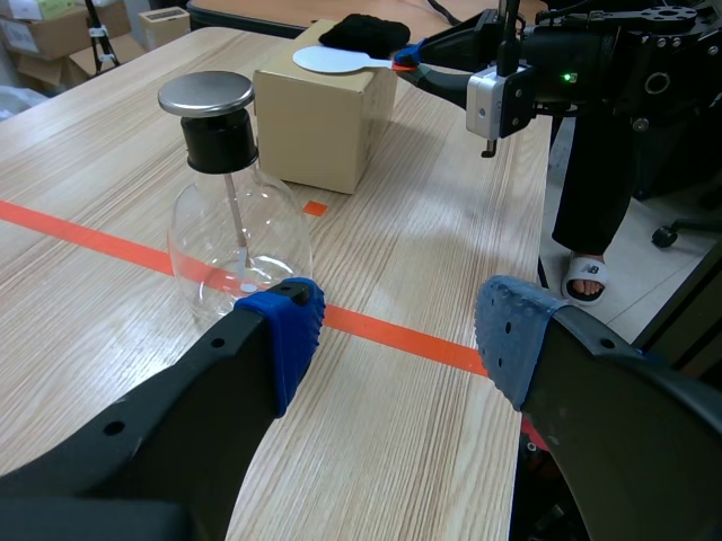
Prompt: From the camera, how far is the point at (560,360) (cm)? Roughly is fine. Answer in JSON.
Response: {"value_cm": 10}

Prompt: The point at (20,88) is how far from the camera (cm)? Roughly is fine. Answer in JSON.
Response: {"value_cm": 181}

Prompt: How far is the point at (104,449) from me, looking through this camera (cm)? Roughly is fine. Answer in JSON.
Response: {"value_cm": 7}

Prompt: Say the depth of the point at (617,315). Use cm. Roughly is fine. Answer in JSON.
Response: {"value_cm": 143}

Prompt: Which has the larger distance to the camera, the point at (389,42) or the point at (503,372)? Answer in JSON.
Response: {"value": "point at (389,42)"}

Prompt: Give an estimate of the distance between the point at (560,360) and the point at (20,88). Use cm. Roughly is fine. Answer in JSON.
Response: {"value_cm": 239}

